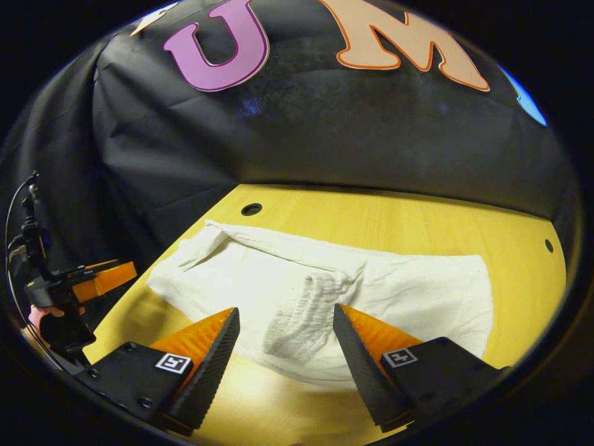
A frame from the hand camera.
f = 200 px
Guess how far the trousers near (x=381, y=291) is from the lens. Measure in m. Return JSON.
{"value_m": 0.230}

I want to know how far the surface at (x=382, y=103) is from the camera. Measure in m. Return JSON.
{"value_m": 0.297}

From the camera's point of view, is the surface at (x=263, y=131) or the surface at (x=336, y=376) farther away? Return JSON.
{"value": "surface at (x=263, y=131)"}

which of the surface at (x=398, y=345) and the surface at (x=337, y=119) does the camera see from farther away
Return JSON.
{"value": "surface at (x=337, y=119)"}

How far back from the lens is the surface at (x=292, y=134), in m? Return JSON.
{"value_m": 0.418}

